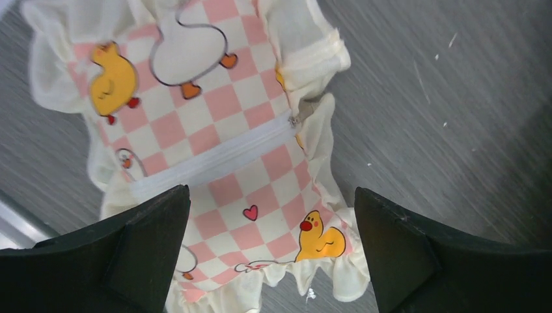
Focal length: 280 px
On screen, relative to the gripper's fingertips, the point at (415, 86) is higher.
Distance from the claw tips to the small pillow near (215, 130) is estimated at 43 millimeters.
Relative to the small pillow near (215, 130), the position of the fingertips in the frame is lower.
